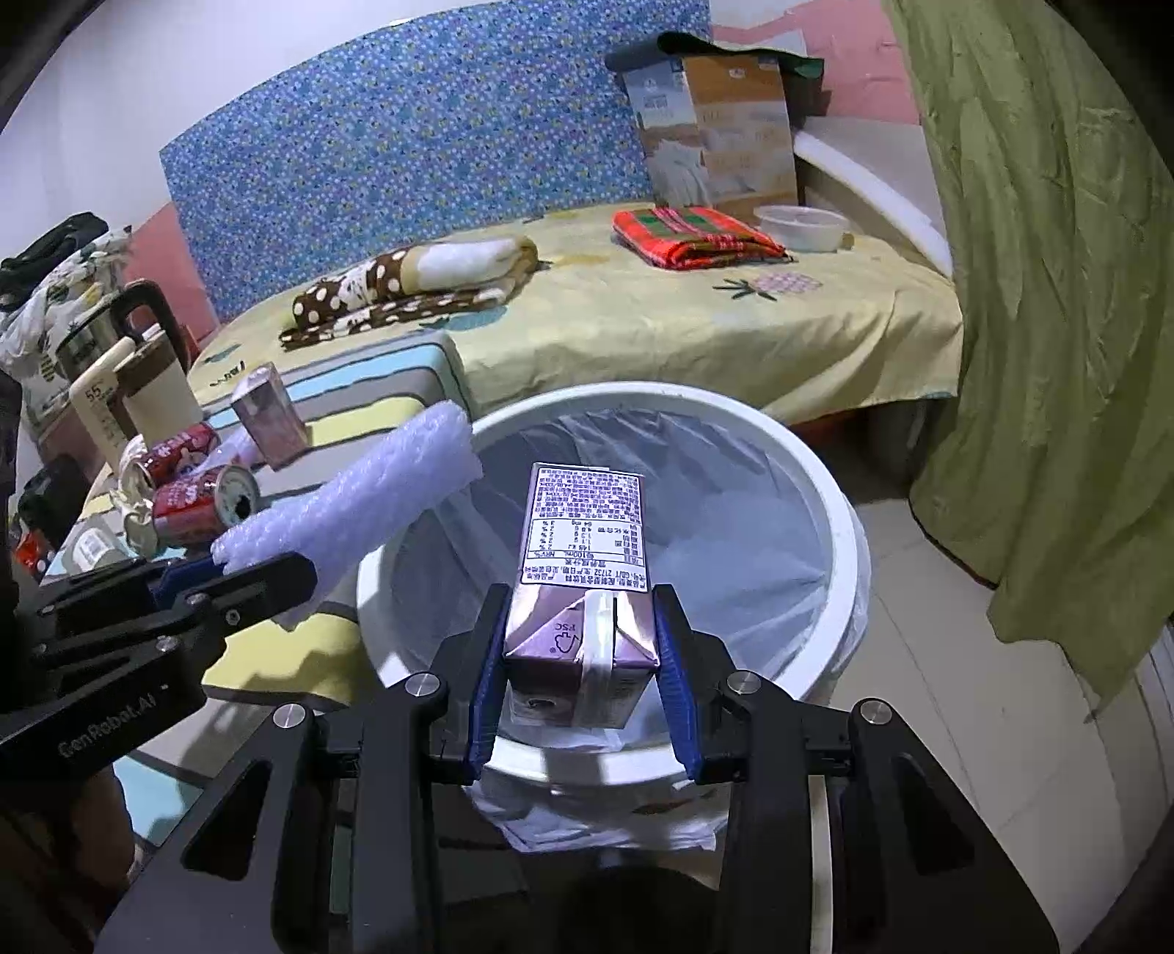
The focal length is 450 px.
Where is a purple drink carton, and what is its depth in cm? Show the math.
Pixel: (584, 580)
Endpoints: (514, 592), (651, 602)
Size in the image = sqrt((651 - 514)^2 + (602 - 592)^2) = 137 px
True size ≈ 3.3 cm
Distance = focal length * true size / size in the image = 450 * 3.3 / 137 = 10.8 cm
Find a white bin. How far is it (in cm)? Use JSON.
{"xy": [837, 514], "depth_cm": 18.5}
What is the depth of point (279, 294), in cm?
123.4
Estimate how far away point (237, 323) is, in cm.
112.6
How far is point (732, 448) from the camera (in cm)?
26.4
